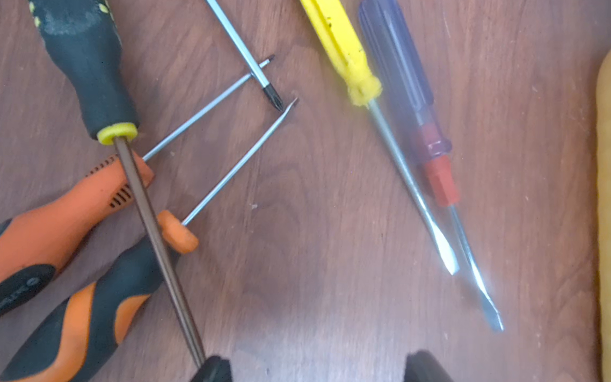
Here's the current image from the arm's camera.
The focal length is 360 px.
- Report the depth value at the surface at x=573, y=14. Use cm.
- Approximately 20.5 centimetres.
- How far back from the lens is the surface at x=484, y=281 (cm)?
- Approximately 18.7 centimetres.
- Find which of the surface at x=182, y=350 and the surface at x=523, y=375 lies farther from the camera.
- The surface at x=523, y=375.
